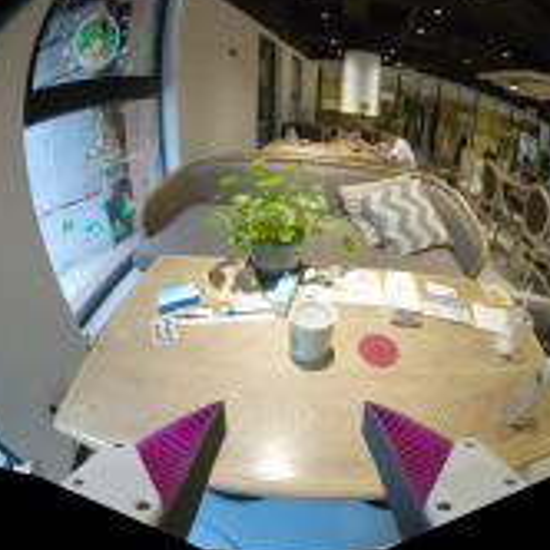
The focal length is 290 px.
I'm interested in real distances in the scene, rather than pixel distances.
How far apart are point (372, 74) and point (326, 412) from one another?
5.428 m

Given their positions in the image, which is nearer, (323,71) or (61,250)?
(61,250)

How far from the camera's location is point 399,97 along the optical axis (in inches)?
188.76

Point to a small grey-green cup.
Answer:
(313, 332)

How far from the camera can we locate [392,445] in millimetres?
98

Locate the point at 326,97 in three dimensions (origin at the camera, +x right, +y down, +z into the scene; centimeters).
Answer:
(104.6, -394.7, 545.2)

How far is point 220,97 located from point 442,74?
4.917 m

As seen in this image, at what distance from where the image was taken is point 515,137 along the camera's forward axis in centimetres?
410.2

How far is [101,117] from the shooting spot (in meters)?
1.093

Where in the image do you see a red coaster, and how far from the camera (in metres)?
(379, 349), 0.564 metres

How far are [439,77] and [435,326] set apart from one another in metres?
6.251

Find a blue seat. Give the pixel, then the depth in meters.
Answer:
(289, 525), 0.735 meters

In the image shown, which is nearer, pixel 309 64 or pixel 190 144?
pixel 190 144

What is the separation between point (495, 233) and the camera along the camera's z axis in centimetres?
289.6

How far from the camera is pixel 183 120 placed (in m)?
1.727

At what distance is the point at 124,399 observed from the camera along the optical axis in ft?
1.496

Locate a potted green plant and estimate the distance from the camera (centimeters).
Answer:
(273,220), 66.8 centimeters

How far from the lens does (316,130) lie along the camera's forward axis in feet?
12.038

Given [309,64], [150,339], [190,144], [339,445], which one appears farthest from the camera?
[309,64]

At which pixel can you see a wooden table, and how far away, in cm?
[289, 419], 43.8 cm

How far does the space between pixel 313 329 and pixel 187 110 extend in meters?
1.891

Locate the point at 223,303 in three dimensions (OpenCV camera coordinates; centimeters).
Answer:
(-12.4, 6.6, 68.7)
